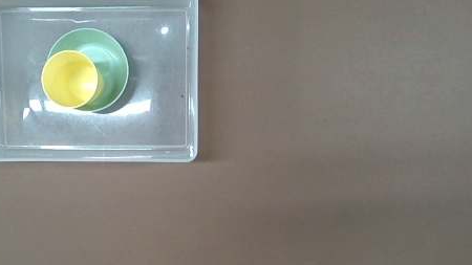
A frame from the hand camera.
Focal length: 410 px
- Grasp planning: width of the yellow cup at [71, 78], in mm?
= 74
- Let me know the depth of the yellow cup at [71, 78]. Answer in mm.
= 559
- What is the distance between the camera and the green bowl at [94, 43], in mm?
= 619
